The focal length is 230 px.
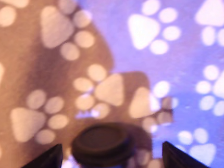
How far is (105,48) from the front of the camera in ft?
0.469

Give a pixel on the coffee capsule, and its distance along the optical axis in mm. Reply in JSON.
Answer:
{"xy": [102, 167], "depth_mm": 118}

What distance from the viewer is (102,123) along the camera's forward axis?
0.483 ft

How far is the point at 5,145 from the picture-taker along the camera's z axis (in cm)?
13.5

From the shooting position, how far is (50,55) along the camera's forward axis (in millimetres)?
136

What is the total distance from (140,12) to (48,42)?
0.189ft

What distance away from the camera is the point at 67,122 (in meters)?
0.142

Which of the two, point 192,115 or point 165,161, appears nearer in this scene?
point 165,161

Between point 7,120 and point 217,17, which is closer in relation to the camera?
point 7,120

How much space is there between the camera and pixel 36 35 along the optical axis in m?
0.133

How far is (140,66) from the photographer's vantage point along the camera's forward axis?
14.9 cm

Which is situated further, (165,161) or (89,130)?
(89,130)

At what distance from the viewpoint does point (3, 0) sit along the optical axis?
0.128 metres

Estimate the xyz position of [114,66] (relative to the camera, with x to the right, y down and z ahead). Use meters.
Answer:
(0.002, -0.011, 0.145)

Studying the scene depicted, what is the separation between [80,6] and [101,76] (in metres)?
0.042

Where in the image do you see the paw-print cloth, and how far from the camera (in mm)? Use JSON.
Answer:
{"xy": [184, 49], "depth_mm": 154}

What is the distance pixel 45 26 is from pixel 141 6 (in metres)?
0.058

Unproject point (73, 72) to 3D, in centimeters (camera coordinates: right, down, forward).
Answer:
(-2.3, -0.7, 14.0)

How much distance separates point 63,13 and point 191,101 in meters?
0.098
